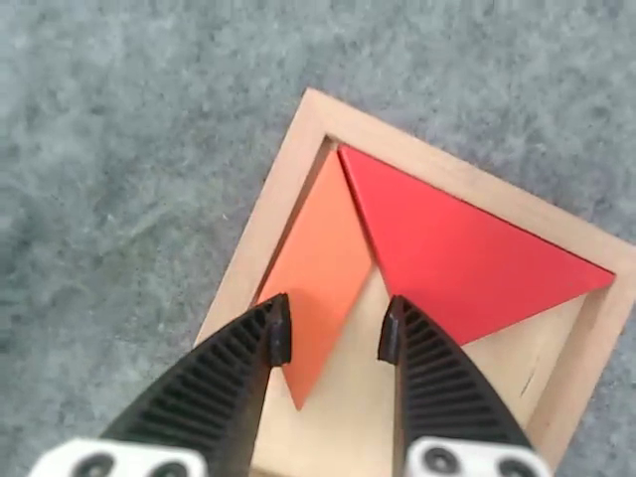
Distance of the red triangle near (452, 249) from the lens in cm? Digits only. 14
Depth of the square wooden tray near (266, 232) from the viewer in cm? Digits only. 13
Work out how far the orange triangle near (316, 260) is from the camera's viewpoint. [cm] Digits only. 13
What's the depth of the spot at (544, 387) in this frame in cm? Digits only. 15
